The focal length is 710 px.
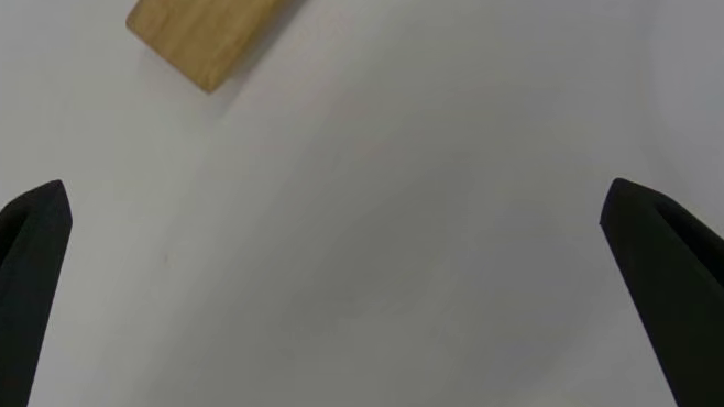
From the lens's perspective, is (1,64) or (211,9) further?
(1,64)

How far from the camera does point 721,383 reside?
0.096 m

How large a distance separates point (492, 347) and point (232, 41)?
0.442ft

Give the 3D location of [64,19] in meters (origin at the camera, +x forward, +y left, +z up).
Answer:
(0.214, 0.092, 0.057)

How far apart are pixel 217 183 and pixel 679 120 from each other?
0.466ft

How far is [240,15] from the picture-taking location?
0.600 ft

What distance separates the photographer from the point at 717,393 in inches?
3.82

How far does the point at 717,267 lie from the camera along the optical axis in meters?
0.106

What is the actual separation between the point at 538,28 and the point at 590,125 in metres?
0.034

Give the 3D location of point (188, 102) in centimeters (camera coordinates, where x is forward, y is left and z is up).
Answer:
(22.1, 5.5, 3.2)

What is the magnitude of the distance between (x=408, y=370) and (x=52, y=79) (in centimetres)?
15.4

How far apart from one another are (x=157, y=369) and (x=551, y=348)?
13.9cm

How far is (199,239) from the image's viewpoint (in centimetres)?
23.6

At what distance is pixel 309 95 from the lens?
22.0 centimetres

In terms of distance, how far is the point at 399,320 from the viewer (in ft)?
0.798

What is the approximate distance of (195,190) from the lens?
9.07 inches

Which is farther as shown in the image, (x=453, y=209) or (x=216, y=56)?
(x=453, y=209)

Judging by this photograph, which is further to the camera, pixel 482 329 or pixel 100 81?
pixel 482 329

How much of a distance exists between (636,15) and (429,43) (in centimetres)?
5.8

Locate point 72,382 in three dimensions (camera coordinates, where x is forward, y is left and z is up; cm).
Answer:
(25.5, 10.9, -6.7)

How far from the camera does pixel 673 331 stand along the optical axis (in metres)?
0.109
